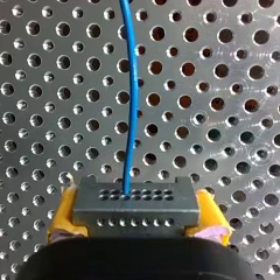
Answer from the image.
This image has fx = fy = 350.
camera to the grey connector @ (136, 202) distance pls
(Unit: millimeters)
The camera is 121 mm from the grey connector @ (136, 202).
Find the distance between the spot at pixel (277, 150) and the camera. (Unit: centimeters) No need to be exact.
It's about 22 cm away.
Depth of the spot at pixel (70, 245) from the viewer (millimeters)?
Its depth is about 89 mm.
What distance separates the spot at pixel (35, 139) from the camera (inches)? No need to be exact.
About 10 in.
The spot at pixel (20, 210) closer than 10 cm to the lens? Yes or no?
no
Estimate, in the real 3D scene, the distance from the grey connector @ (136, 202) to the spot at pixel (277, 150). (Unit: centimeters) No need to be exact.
Around 14 cm.
